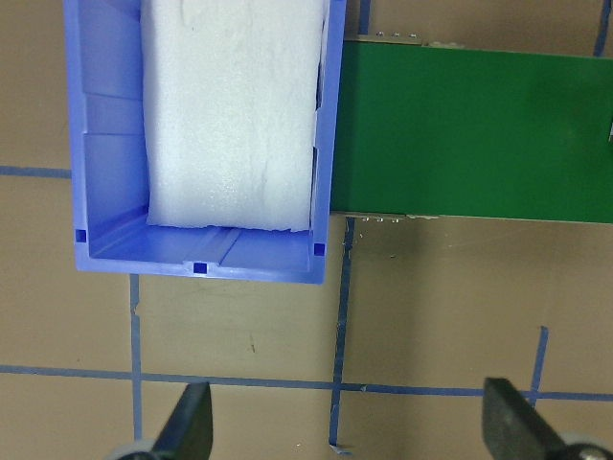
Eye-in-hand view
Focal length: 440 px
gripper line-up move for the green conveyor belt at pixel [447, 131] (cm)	11.1 to the right; 12.0 up
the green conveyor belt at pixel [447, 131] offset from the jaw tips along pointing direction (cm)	25.8
